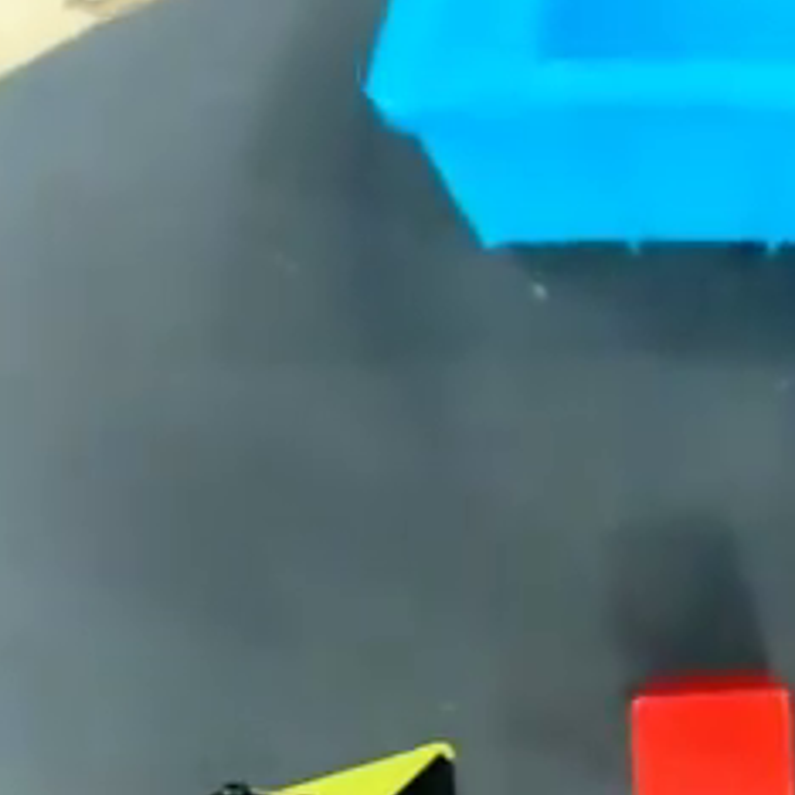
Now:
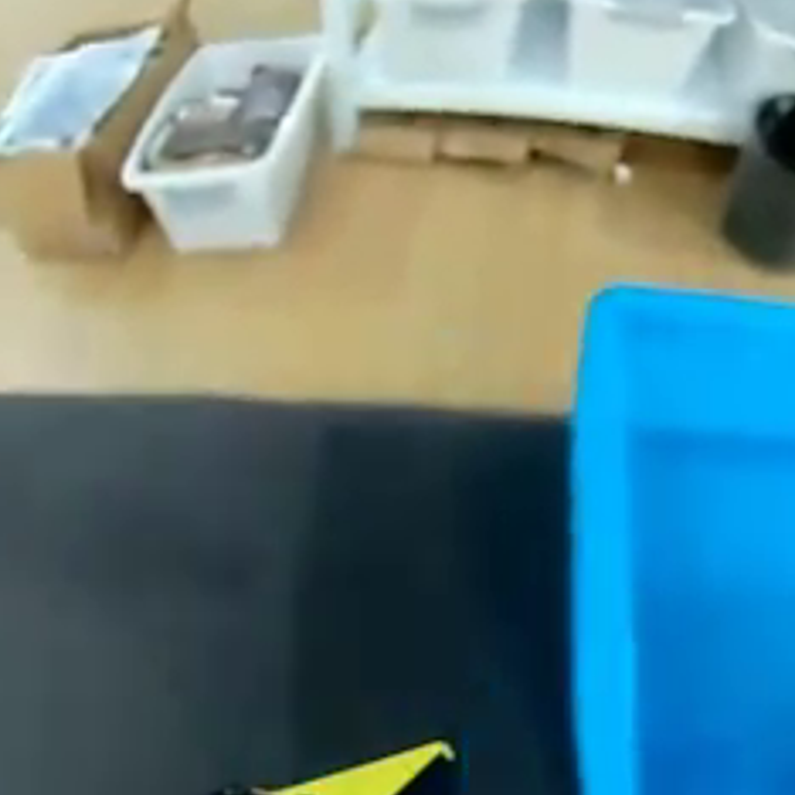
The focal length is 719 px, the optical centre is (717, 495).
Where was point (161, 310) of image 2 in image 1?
hidden
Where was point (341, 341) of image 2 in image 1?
hidden
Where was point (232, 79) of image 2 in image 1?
out of view
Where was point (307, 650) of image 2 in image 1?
[271, 101]
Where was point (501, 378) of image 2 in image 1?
hidden
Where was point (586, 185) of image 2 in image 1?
out of view
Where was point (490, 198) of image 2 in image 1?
out of view
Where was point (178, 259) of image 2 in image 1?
hidden
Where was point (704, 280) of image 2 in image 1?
out of view
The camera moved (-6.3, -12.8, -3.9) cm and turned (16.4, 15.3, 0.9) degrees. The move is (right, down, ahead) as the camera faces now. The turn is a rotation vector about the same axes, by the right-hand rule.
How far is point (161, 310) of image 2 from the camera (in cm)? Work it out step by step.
Match in image 1: hidden, so can't triangulate
Depth ≈ 93.8 cm
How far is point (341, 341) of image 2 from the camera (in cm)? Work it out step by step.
Match in image 1: hidden, so can't triangulate
Depth ≈ 102.9 cm
